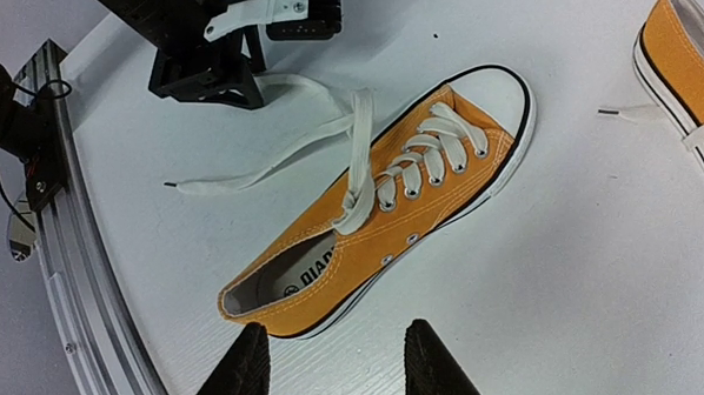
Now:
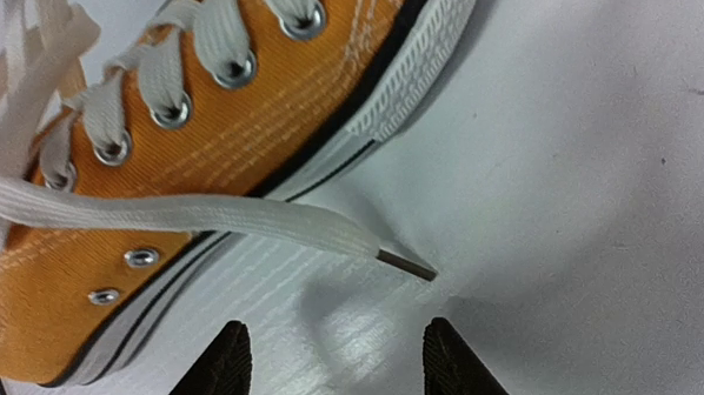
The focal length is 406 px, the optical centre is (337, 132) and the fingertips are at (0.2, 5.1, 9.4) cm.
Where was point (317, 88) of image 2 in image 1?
[482, 176]
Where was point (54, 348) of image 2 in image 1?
[336, 297]
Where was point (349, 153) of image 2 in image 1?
[482, 200]
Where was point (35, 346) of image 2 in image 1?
[331, 294]
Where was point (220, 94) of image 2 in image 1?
[454, 175]
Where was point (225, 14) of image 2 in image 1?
[458, 146]
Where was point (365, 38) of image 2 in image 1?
[498, 158]
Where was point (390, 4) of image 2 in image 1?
[506, 147]
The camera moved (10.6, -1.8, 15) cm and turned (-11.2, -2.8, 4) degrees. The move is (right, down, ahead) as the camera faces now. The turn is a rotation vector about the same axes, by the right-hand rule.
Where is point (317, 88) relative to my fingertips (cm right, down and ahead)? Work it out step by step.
Same point in image 1: (482, 176)
Lens distortion: too large to triangulate
Depth: about 8.5 cm
Right of the camera = (x - centre x) * depth / focal length = (317 - 337) * 8.5 / 406 = -0.4 cm
Down from the camera = (y - centre y) * depth / focal length = (88 - 132) * 8.5 / 406 = -0.9 cm
From the fingertips = (right, down, depth) - fingertips = (-0.4, -0.9, 8.5) - (0.2, 5.1, 9.4) = (-0.6, -6.0, -0.9) cm
Between the fingers? no
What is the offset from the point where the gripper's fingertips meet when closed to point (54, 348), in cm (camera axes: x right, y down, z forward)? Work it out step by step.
Same point in image 1: (336, 297)
Lens distortion: too large to triangulate
Depth: about 9.5 cm
Right of the camera: about -9.0 cm
Down from the camera: about 6.9 cm
From the fingertips = (right, down, depth) - fingertips = (-9.0, 6.9, 9.5) - (0.2, 5.1, 9.4) = (-9.2, 1.8, 0.1) cm
Between the fingers? no
